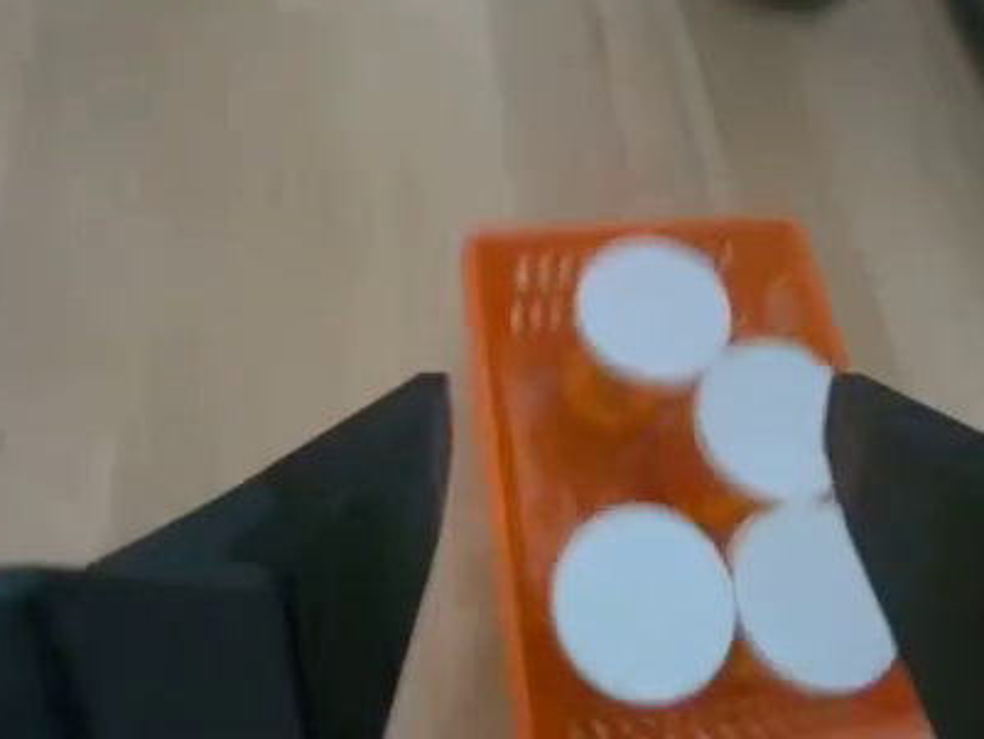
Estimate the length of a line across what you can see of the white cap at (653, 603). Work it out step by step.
Physical size: about 4.3 cm
Opposite edges: (553, 603), (732, 603)
Apparent size = 732 - 553 = 179 px
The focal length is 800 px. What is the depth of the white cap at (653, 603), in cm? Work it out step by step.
Distance = focal length * physical size / apparent size = 800 * 4.3 / 179 = 19.2 cm
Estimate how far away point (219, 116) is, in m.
0.309
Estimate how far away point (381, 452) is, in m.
0.083
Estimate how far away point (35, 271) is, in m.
0.270
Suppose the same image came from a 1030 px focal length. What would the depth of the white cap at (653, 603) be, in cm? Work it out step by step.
Distance = focal length * physical size / apparent size = 1030 * 4.3 / 179 = 24.7 cm
